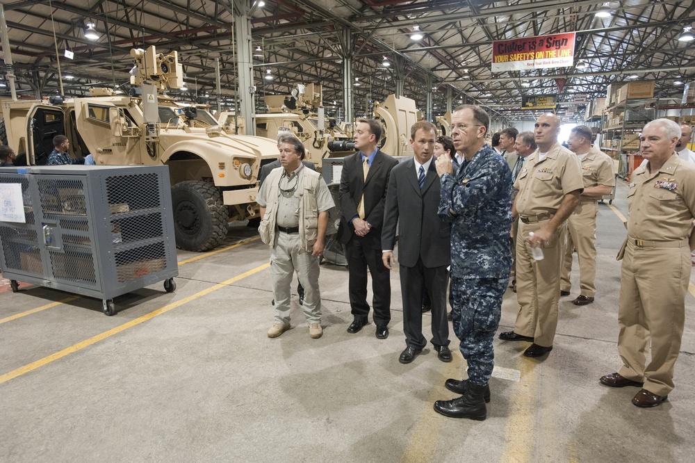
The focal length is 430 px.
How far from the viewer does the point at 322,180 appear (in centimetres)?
379

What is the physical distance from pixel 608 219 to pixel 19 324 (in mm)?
10956

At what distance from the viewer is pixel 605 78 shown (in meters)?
29.4

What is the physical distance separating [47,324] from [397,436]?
145 inches

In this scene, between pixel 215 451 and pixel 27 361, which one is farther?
pixel 27 361

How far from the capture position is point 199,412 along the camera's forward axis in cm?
279

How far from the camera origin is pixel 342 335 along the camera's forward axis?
12.9ft

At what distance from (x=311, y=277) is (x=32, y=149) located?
6.10m

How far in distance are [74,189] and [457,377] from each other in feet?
13.4

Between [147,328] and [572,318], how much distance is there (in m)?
4.21

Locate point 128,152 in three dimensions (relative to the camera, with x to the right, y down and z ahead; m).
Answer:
(-3.72, -1.34, 7.28)

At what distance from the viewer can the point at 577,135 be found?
4.70 metres

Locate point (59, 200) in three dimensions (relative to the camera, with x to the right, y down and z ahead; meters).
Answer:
(-3.04, -0.33, 4.52)

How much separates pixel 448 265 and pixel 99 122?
6571mm

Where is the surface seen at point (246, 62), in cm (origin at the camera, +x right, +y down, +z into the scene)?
(-239, -399, 1010)

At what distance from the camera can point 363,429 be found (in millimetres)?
2598

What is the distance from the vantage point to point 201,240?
22.6ft

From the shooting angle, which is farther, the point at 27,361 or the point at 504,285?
the point at 27,361

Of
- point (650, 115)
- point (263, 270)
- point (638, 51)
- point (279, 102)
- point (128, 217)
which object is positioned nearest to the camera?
point (128, 217)

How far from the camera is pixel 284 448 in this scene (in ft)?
8.00

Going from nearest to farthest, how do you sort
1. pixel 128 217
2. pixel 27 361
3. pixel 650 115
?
pixel 27 361 < pixel 128 217 < pixel 650 115

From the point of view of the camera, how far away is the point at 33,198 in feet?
15.1

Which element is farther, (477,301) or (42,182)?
(42,182)
